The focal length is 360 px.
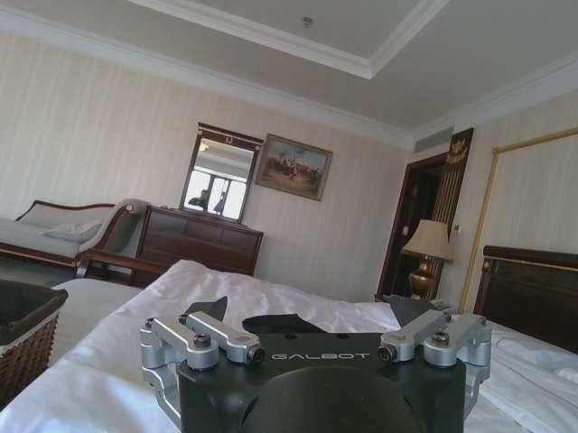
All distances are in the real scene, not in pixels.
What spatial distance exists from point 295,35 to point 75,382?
3.096 m

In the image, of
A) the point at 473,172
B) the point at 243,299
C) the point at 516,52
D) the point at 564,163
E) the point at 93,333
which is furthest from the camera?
the point at 473,172

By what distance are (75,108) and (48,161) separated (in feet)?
1.971

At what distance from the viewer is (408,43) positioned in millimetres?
2573

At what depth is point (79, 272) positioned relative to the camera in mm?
1872

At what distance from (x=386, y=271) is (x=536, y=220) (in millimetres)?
2005

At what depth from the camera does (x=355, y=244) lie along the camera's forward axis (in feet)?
13.668

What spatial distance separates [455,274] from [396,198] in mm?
1539

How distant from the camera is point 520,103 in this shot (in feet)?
8.780

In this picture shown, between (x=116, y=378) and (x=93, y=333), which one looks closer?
(x=116, y=378)

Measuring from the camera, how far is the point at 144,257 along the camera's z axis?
3.333m

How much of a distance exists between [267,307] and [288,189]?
8.933 feet

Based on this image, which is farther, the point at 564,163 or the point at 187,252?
the point at 187,252

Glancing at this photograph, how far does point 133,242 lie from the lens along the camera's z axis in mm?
3561

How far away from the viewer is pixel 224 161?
387.3 centimetres

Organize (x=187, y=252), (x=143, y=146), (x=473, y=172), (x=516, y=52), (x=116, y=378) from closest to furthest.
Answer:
(x=116, y=378) < (x=516, y=52) < (x=473, y=172) < (x=187, y=252) < (x=143, y=146)

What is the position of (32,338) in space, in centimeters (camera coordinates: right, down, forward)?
(-51.5, 23.6, 70.7)

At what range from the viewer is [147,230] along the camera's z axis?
3.335m

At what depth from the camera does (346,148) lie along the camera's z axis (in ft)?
13.629

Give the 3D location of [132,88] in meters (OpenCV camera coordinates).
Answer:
(-1.665, -1.394, 3.732)

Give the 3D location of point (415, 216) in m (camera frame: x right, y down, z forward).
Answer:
(1.428, -0.055, 4.051)

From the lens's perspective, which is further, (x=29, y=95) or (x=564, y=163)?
(x=29, y=95)

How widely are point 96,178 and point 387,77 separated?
3.031m
